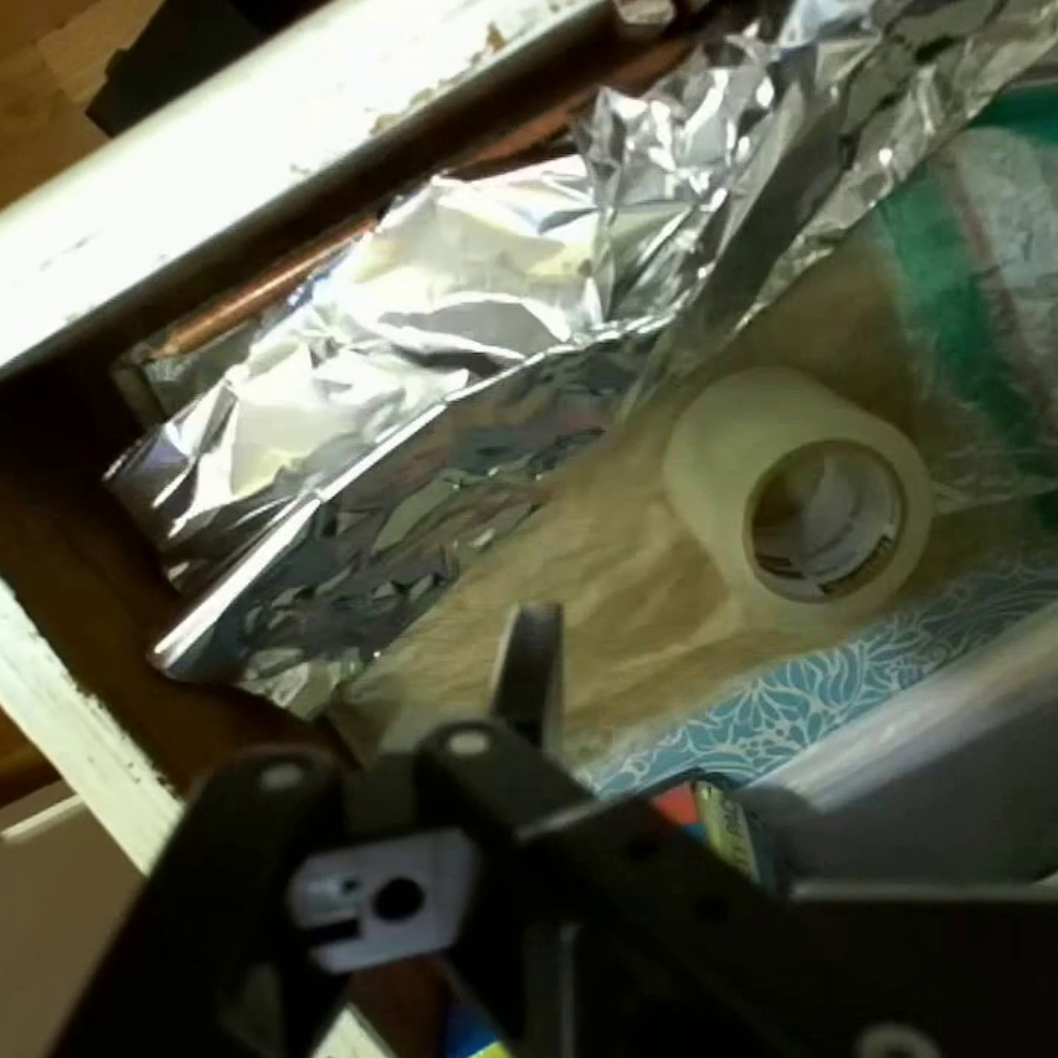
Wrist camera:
Query: What's the distance to the white tape roll from the camera position? Say it as you would aloud.
Result: ten inches
Query: Measure the width of the white tape roll from the image. Say it as you would aloud.
Result: three inches
